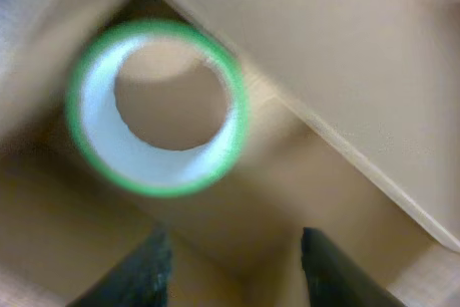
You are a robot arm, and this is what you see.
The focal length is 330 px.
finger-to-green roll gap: 130 millimeters
